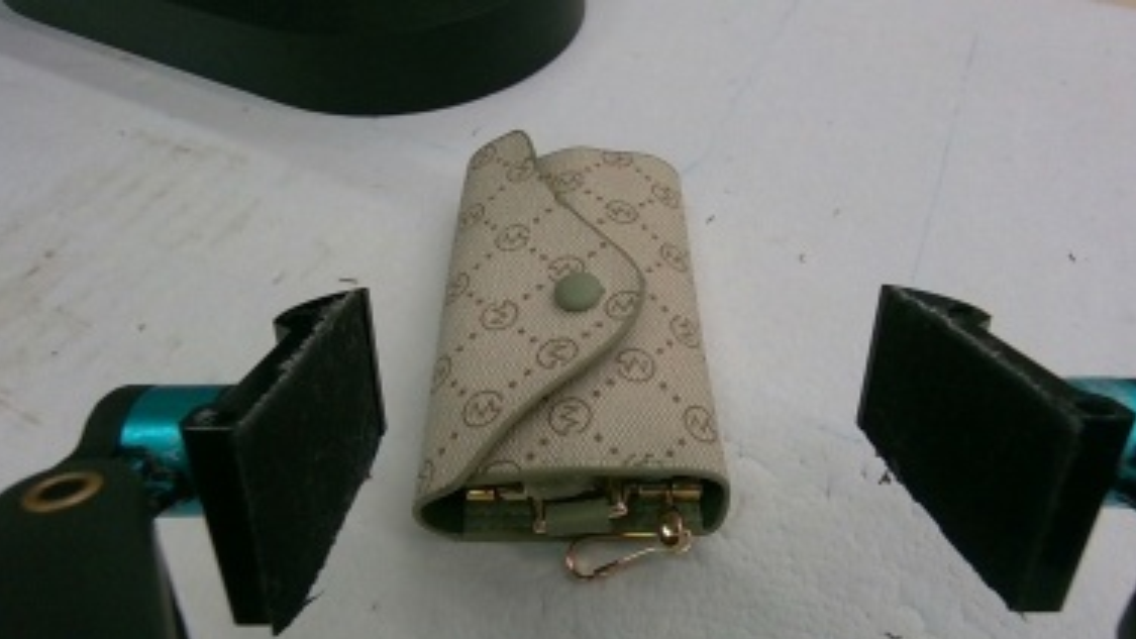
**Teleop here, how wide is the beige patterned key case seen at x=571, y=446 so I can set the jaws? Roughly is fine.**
roughly 57 millimeters

